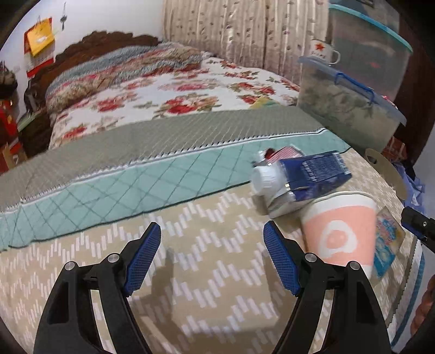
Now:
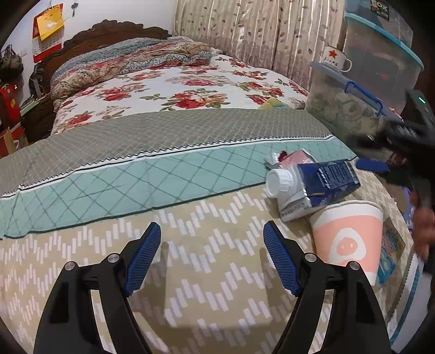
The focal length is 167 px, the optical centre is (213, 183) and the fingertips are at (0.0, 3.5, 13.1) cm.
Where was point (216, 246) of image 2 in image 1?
[203, 245]
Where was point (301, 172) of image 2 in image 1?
[284, 167]
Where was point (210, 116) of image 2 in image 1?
[199, 120]
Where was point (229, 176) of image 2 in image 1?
[216, 177]
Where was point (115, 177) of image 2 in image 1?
[109, 185]
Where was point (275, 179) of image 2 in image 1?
[258, 176]
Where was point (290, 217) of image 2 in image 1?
[278, 213]
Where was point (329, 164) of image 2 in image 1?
[314, 157]
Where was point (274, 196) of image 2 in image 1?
[259, 193]
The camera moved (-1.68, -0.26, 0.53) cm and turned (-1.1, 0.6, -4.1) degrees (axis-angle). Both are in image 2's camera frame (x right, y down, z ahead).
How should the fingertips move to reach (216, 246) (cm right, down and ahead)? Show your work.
In image 1: (203, 245)
Lens distortion: small
With the camera's turn undone = (203, 245) rotated by (1.1, -0.6, 4.1) degrees = (197, 241)
Parallax in x = 197 - 216 = -19 px
Pixels from centre = 197 - 213 = -16 px
Depth = (focal length * move right - pixels from centre * move ahead) / parallax = (167 * (-1.68) - (-16) * 0.53) / (-19) = (-280.56 - (-8.48)) / (-19) = -272.08 / (-19) = 14.3 cm
Right of the camera: about 0.3 cm
Down from the camera: about 5.8 cm
Offset = (right, down, depth) - fingertips = (0.3, 5.8, 14.3) - (0.0, 3.5, 13.1) = (0.3, 2.3, 1.2) cm
Would the fingertips close on that exact spot? no
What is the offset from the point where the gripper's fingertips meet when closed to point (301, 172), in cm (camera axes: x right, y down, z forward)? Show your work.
In image 1: (284, 167)
Lens distortion: too large to triangulate
Depth by eye: about 14.0 cm
Right of the camera: about 8.2 cm
Down from the camera: about -1.0 cm
Offset = (right, down, depth) - fingertips = (8.2, -1.0, 14.0) - (0.0, 3.5, 13.1) = (8.2, -4.5, 0.9) cm
Would the fingertips close on that exact spot? no
